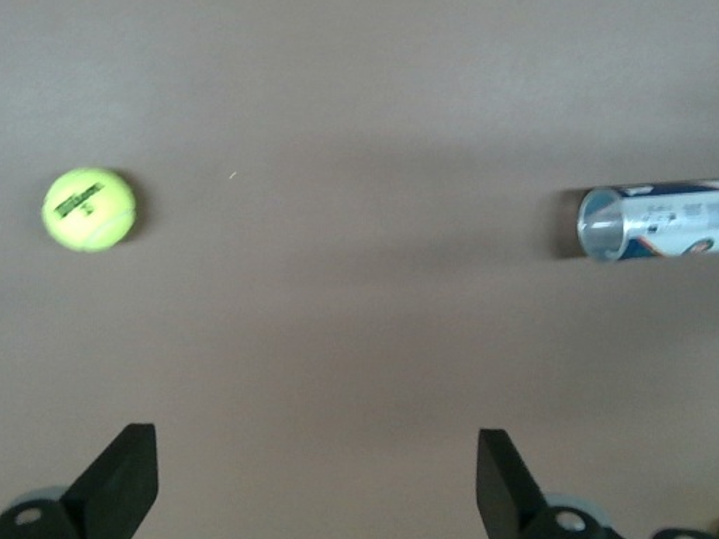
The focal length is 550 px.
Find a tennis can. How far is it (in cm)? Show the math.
Pixel: (692, 220)
Edge pixels: (684, 181), (689, 251)
Apparent size = √((689 - 684)² + (251 - 181)²) = 70 px
Physical size ≈ 7.1 cm
Depth = focal length × physical size / apparent size = 550 × 7.1 / 70 = 55.8 cm
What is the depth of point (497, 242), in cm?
57.3
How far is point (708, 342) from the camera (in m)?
0.650
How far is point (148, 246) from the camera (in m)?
0.509
